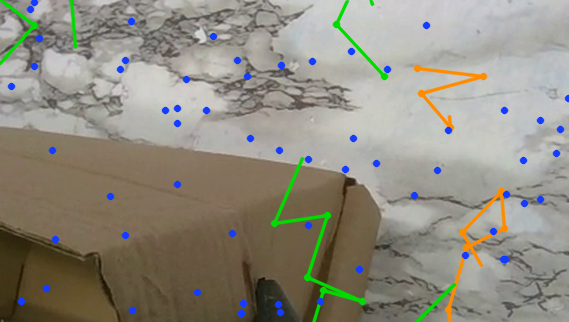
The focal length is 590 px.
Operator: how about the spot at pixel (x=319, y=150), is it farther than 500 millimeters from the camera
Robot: No.
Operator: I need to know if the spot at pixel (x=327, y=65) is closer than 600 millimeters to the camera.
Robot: Yes.
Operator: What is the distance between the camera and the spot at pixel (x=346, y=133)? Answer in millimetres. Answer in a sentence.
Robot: Its depth is about 267 millimeters.
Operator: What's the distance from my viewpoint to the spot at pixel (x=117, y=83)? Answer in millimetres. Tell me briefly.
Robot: About 314 millimeters.
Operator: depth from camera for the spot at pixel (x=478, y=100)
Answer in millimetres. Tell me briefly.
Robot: 253 millimeters or so.
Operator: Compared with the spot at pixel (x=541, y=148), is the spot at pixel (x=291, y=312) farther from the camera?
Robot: No.
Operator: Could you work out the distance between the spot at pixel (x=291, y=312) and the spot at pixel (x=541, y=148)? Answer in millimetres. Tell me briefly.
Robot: 164 millimeters or so.
